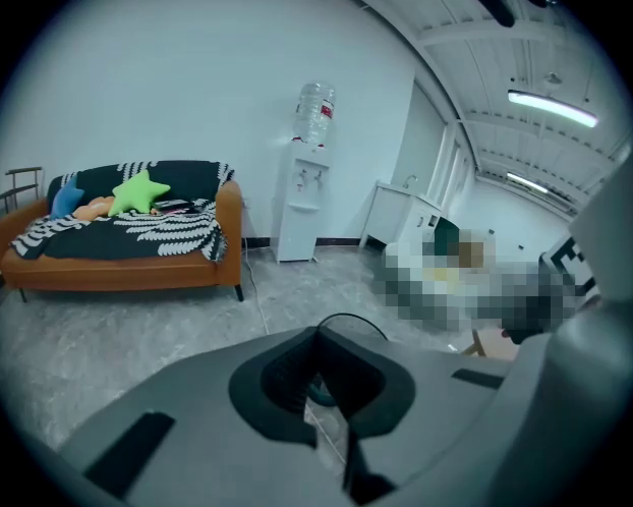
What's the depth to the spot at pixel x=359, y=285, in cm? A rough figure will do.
109 centimetres
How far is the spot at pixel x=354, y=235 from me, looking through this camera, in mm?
1767 millimetres
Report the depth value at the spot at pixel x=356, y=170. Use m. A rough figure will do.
1.35 metres
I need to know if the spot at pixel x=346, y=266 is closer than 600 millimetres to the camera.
nope
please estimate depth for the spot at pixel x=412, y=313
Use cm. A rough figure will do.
91 centimetres
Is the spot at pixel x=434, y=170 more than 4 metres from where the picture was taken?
nope
